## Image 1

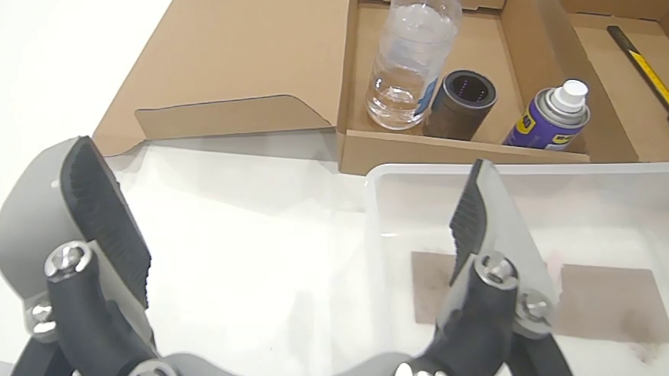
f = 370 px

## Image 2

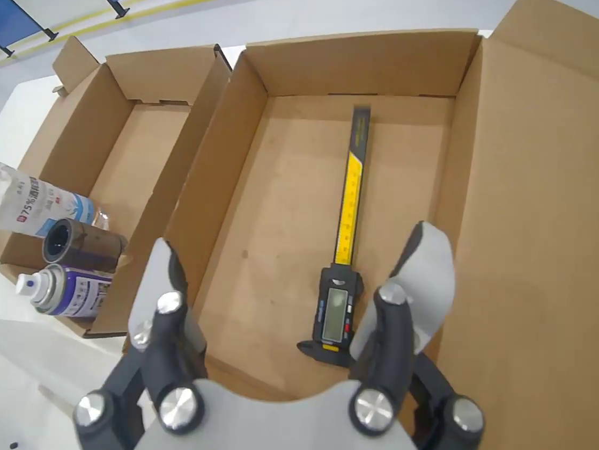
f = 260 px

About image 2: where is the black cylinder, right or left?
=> left
